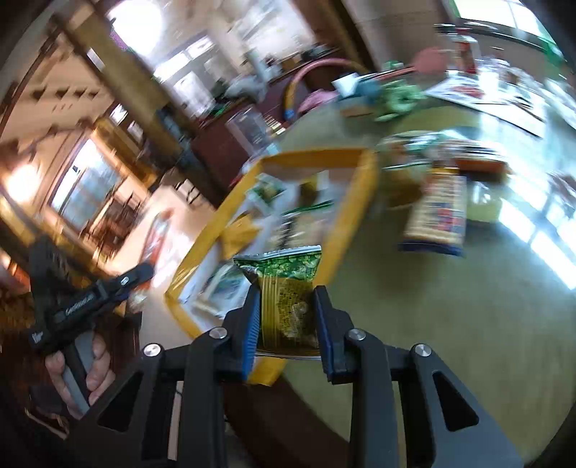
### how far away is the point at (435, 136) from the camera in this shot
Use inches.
About 9.0 inches.

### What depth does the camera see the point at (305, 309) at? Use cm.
About 11.2 centimeters.

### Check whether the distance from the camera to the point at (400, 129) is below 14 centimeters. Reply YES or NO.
NO.

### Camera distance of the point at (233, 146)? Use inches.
About 49.4 inches.

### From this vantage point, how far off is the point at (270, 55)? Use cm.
About 111.4 centimeters.

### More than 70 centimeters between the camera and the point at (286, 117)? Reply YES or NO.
YES.

